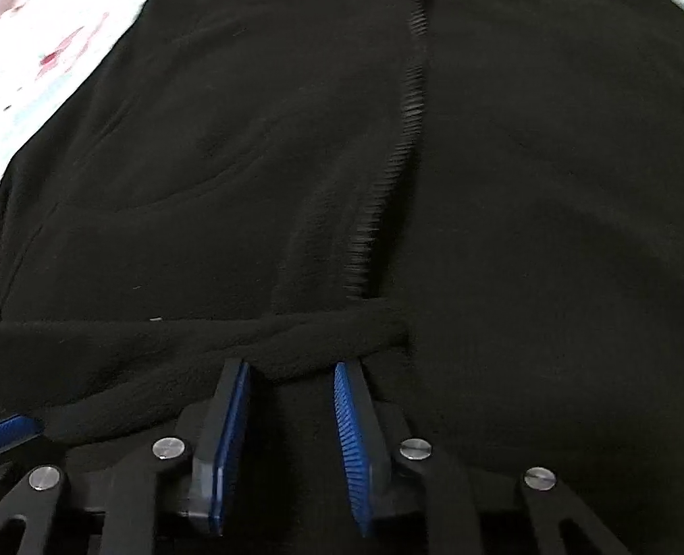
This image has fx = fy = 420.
Compare the depth of pixel column 204, row 210 and pixel column 247, row 361; which is closer to the camera?
1. pixel column 204, row 210
2. pixel column 247, row 361
2

Compare the depth of pixel column 619, row 372 and pixel column 284, row 235; which is closer to the camera?
1. pixel column 284, row 235
2. pixel column 619, row 372
2

Compare the depth of pixel column 134, row 363 and pixel column 589, row 547; which is closer to the camera?
1. pixel column 134, row 363
2. pixel column 589, row 547
2

Give me the depth of pixel column 619, row 455.
1. 11 in
2. 6 in
3. 18 in
4. 4 in
4

How much is the distance from pixel column 284, row 235 to pixel column 247, row 361? In inches, please. Roughly is fine.
2 in.

